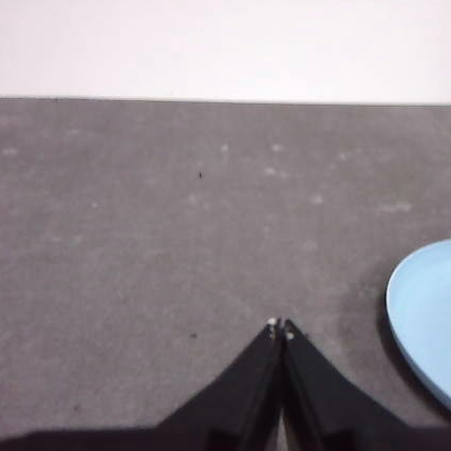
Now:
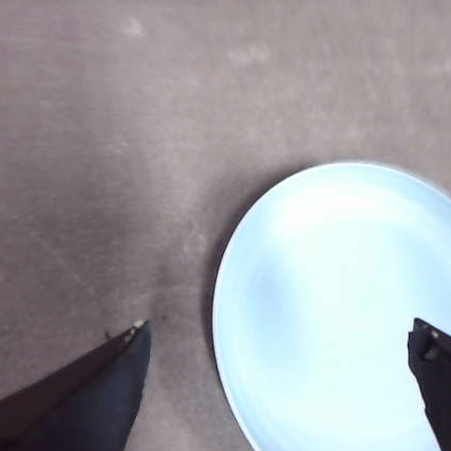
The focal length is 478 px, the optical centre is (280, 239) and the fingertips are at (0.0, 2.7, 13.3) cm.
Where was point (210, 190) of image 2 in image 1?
[376, 268]
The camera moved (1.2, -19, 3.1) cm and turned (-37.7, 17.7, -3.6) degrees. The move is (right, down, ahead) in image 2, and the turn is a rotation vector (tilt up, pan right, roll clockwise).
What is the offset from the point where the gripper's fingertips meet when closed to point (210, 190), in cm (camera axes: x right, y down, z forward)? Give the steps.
Match in image 1: (376, 268)
Lens distortion: small
With the camera's turn undone = (376, 268) rotated by (37.7, -17.7, 3.6) degrees = (234, -84)
Shift in y = -84 - 190 = -274 px
Pixels from centre = -84 - 239 = -323 px
Depth = (focal length * move down - pixels from centre * move ahead) / shift = (478 * (-19) - (-323) * 3.1) / (-274) = (-9082 - (-1001.3)) / (-274) = -8080.7 / (-274) = 29.5 cm
Right of the camera = (x - centre x) * depth / focal length = (210 - 280) * 29.5 / 478 = -4.3 cm
Down from the camera = (y - centre y) * depth / focal length = (190 - 239) * 29.5 / 478 = -3.0 cm
Offset = (right, down, depth) - fingertips = (-4.3, -3.0, 29.5) - (0.0, 2.7, 13.3) = (-4.3, -5.7, 16.2) cm
Between the fingers? no
